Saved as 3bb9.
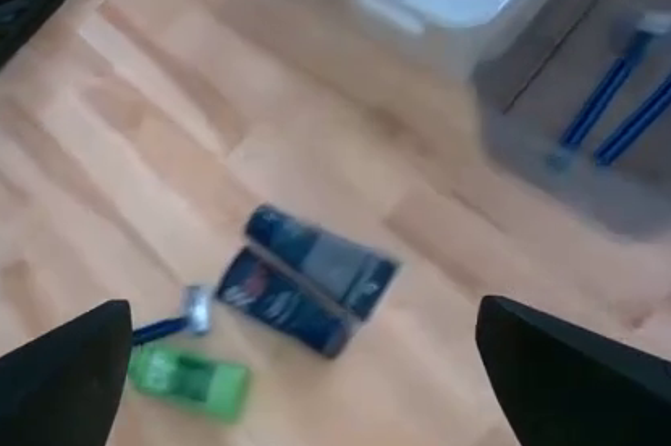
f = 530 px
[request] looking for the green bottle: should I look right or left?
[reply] left
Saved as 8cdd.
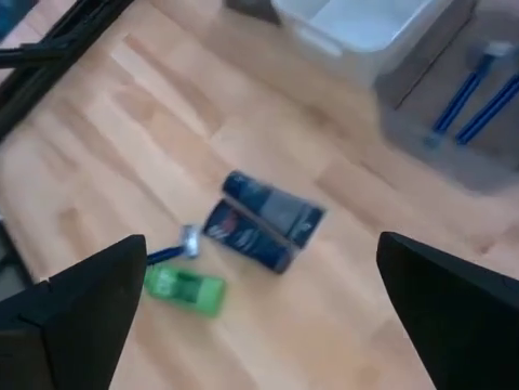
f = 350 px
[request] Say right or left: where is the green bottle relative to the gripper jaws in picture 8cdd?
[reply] left
